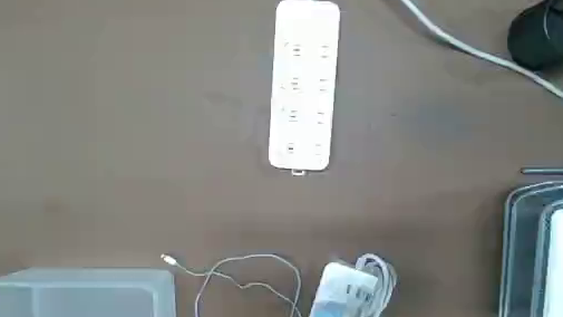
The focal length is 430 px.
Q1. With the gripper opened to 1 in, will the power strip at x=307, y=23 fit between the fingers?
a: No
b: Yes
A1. a

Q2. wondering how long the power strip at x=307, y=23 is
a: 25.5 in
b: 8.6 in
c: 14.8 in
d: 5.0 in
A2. b

